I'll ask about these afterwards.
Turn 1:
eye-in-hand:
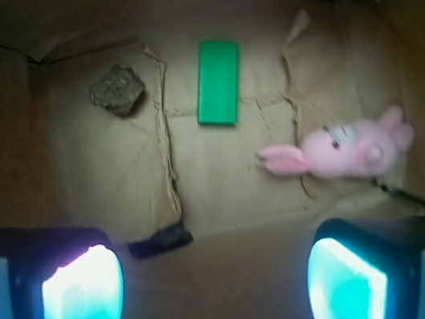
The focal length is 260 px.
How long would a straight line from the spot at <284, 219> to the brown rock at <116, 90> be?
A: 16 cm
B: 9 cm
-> A
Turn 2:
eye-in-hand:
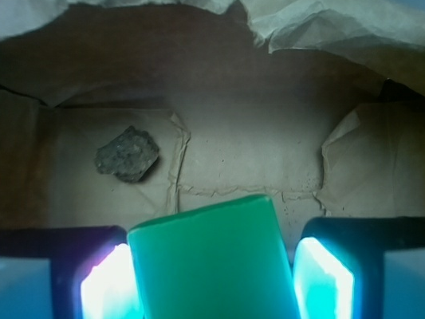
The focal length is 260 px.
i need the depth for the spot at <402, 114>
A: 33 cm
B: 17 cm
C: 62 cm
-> B
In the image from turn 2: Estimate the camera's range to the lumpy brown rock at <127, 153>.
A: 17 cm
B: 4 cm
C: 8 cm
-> A
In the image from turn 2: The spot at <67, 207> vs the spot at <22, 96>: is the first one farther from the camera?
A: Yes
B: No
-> A
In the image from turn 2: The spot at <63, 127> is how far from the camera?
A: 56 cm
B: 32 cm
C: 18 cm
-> C
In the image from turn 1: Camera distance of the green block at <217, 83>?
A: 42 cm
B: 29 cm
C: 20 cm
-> C
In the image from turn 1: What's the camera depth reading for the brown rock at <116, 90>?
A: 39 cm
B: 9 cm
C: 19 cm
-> C
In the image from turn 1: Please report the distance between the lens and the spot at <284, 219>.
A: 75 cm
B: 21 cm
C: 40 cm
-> B
